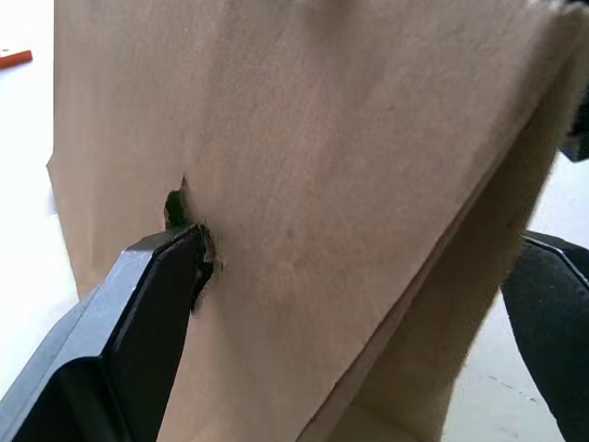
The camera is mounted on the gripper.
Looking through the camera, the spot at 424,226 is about 6.1 cm away.
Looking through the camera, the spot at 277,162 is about 8.4 cm away.
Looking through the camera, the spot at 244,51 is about 8.9 cm away.
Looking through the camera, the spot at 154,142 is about 12.2 cm away.
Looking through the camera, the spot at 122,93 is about 13.6 cm away.
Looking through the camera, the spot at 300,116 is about 7.8 cm away.
